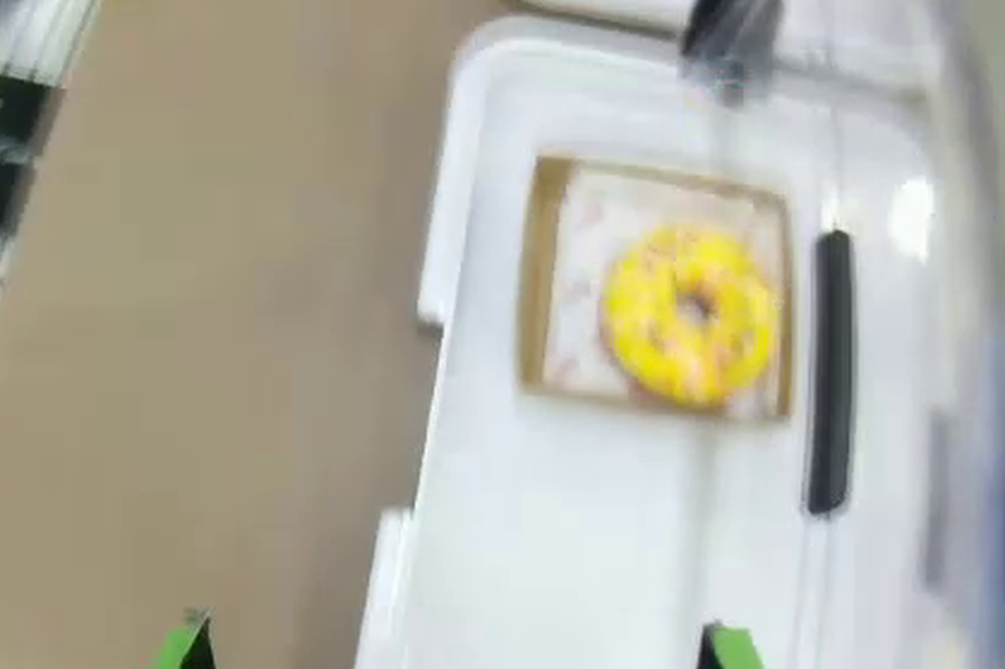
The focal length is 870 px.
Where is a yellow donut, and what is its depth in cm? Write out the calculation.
Pixel: (687, 310)
Edge pixels: (639, 242), (737, 390)
Size in pixels = √((737 − 639)² + (390 − 242)²) = 178 px
Physical size ≈ 9.1 cm
Depth = focal length × physical size ÷ size in pixels = 870 × 9.1 ÷ 178 = 44.5 cm
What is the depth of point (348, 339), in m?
0.46
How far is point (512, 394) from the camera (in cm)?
44.2
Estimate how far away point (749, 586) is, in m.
0.42
